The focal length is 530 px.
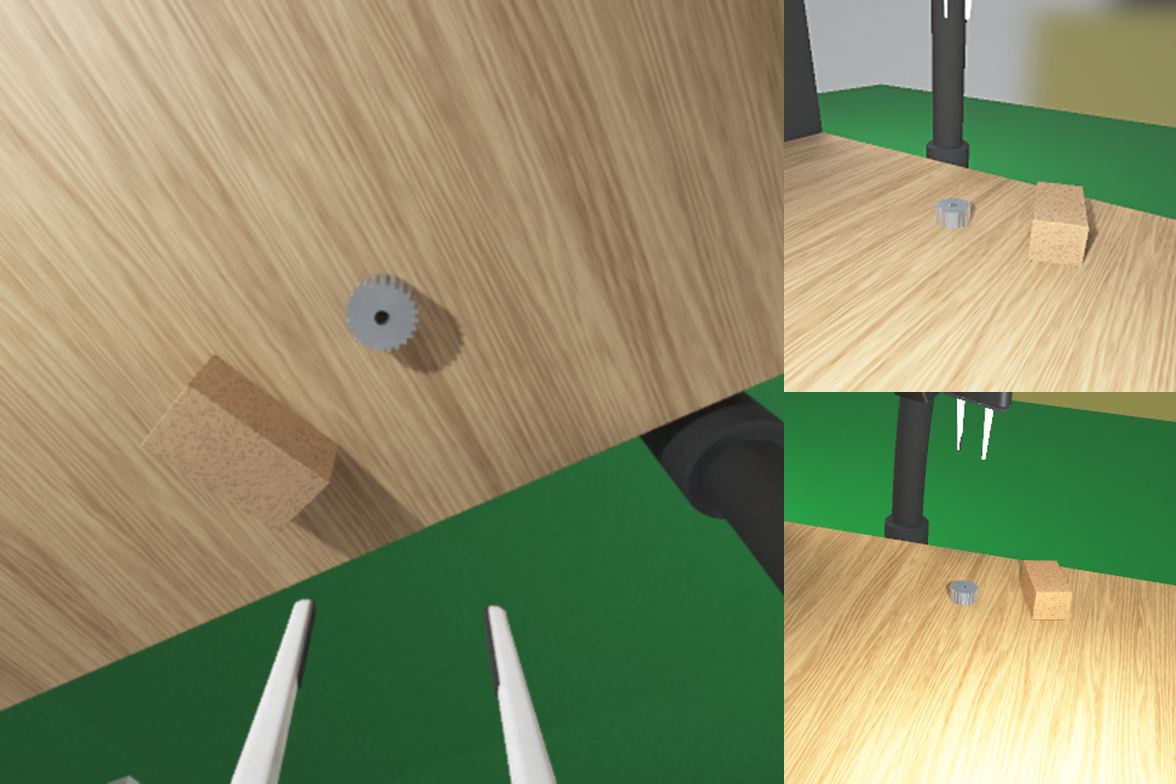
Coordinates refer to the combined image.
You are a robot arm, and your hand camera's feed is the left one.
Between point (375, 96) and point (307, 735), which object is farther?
point (307, 735)

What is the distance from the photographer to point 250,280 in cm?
36.4

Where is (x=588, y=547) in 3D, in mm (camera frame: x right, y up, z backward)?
(521, -413, -1407)

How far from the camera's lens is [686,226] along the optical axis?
0.34 m

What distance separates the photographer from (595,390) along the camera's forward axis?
1.288 feet

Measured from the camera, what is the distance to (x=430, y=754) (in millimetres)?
1830

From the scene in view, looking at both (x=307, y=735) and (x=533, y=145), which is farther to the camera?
(x=307, y=735)

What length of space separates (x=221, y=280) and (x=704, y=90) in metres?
0.32

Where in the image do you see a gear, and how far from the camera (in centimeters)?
(383, 299), 34.3 centimeters

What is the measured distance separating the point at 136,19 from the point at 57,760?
2.43 metres

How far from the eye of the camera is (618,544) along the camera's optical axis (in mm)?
1400

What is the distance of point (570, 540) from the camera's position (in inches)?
55.09

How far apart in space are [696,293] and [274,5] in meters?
0.32

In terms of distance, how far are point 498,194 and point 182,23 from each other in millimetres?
205

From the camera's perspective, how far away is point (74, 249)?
358mm

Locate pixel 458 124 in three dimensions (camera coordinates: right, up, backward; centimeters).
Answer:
(4.0, 16.0, -31.9)

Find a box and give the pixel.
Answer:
[244, 445]

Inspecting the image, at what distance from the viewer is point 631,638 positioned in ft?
5.10
